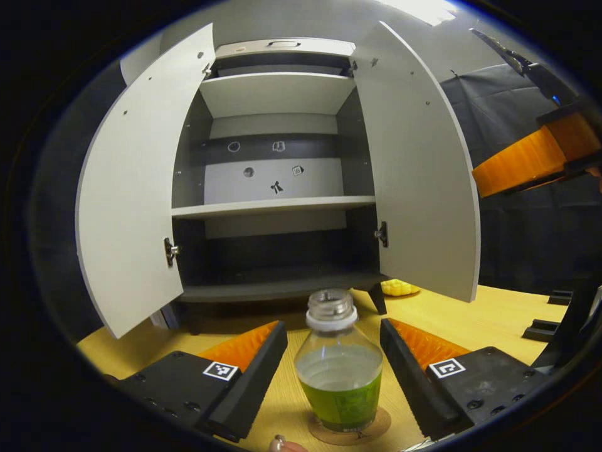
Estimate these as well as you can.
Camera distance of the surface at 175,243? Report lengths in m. 0.395 m.
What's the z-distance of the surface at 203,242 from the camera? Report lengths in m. 0.598 m.
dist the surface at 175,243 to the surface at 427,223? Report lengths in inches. 20.2 in.
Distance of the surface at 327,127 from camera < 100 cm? Yes.
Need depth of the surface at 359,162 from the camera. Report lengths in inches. 21.3 in.
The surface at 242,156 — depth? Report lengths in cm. 67.1 cm.
